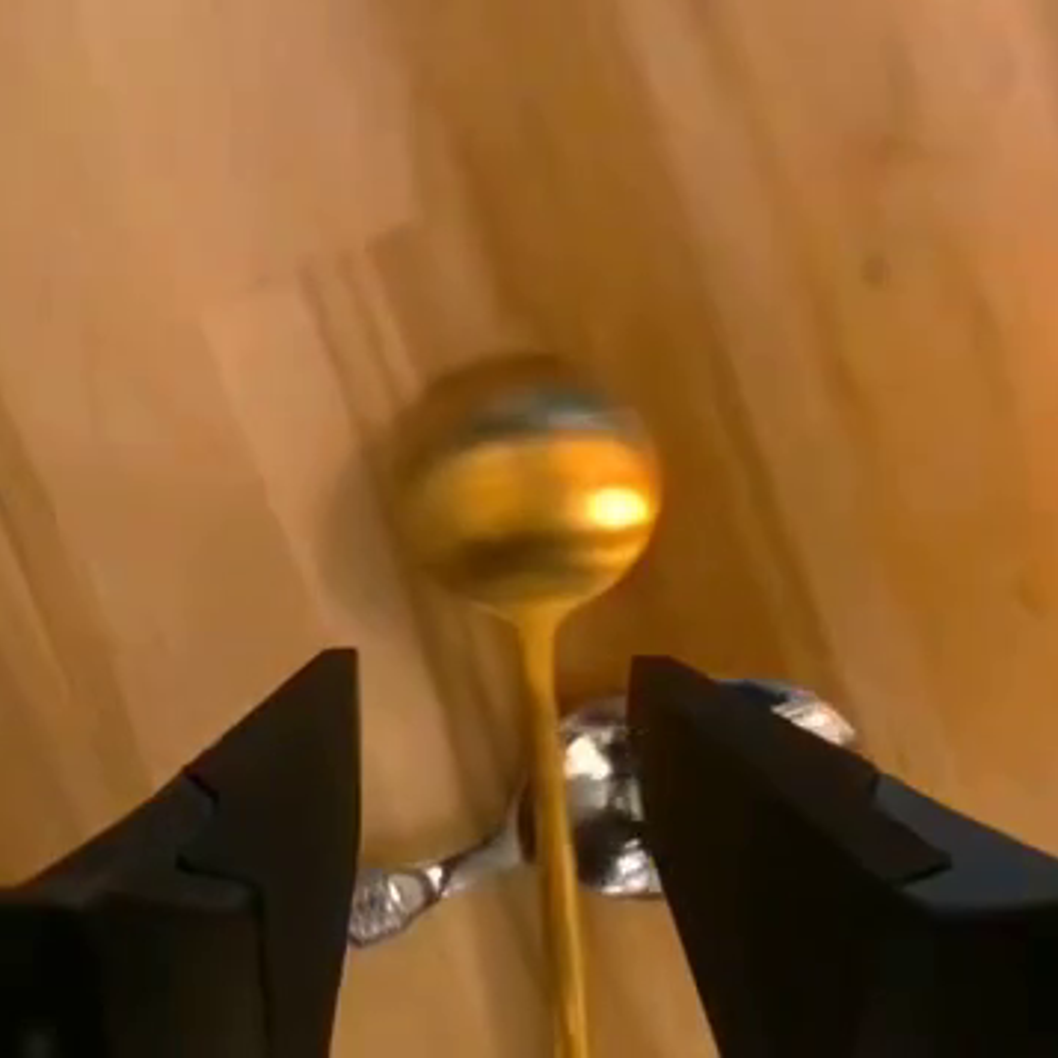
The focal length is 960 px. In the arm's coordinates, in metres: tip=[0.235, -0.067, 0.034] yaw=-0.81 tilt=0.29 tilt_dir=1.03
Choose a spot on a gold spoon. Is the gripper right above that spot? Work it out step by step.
Gold spoon: pixel (523, 502)
Spot straight below the gripper: (514, 629)
Gap right in the picture ≈ 0.001 m
Gap up in the picture ≈ 0.020 m
Picture right, in the arm's axes = (cos(yaw), sin(yaw)) = (cos(-0.81), sin(-0.81)) = (0.689, -0.724)
Picture up, in the arm's axes = (-sin(yaw), cos(yaw)) = (0.724, 0.689)
Move = gap right × picture right + gap up × picture up = 0.001 × (0.689, -0.724) + 0.020 × (0.724, 0.689) = (0.015, 0.013) m
Target = tip + move = (0.235, -0.067) + (0.015, 0.013) = (0.250, -0.054) m
Distance to move = √(0.015² + 0.013²) = 0.01985 m
Lined up (within 0.02 m)? 0.01985 < 0.02, so yes
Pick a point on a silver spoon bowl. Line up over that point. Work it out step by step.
Silver spoon bowl: pixel (606, 792)
Spot straight below the gripper: (514, 629)
Gap right in the picture ≈ 0.015 m
Gap up in the picture ≈ -0.027 m
Picture right, in the arm's axes = (cos(yaw), sin(yaw)) = (cos(-0.81), sin(-0.81)) = (0.689, -0.724)
Picture up, in the arm's axes = (-sin(yaw), cos(yaw)) = (0.724, 0.689)
Move = gap right × picture right + gap up × picture up = 0.015 × (0.689, -0.724) + (-0.027) × (0.724, 0.689) = (-0.009, -0.029) m
Target = tip + move = (0.235, -0.067) + (-0.009, -0.029) = (0.226, -0.096) m
Distance to move = √((-0.009)² + (-0.029)²) = 0.030 m
Lined up already (within 0.02 m)? 0.030 ≥ 0.02, so no
